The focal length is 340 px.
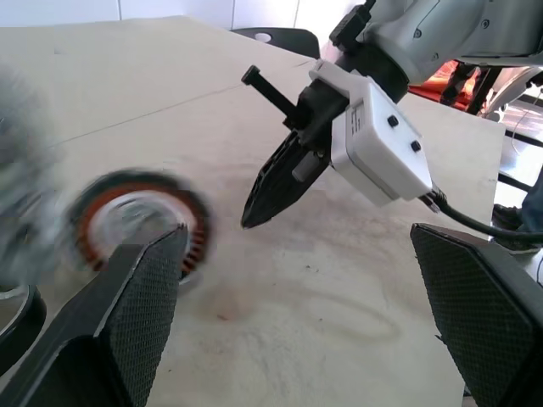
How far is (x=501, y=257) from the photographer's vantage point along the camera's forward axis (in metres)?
0.07

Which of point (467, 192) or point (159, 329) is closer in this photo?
point (159, 329)

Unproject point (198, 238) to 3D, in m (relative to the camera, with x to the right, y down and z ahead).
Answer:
(-0.045, 0.021, 0.209)

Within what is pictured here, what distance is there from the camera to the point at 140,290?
0.228 feet

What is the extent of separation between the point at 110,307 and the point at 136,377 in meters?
0.02

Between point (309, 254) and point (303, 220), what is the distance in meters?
0.04

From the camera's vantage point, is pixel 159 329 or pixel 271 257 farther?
pixel 271 257

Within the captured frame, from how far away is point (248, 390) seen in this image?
0.545 ft

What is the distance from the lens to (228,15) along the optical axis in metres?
0.90

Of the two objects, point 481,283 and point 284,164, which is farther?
point 284,164

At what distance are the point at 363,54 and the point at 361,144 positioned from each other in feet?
0.29

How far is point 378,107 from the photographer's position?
16.0 centimetres

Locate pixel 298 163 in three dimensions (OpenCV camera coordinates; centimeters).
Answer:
(1.8, -2.8, 21.5)

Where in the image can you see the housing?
(139, 229)

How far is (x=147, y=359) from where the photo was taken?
72mm

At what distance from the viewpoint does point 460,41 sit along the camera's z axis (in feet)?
0.69

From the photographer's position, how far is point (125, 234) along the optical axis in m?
0.18

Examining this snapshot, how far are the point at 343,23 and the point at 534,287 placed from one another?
19.7cm
